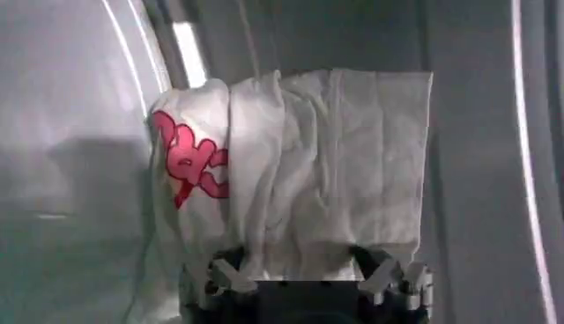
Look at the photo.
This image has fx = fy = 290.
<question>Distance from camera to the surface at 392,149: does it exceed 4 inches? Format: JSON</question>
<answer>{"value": true}</answer>
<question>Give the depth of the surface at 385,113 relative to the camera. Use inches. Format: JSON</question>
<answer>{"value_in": 8.7}</answer>
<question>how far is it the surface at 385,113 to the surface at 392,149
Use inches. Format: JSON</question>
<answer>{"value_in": 1.1}</answer>
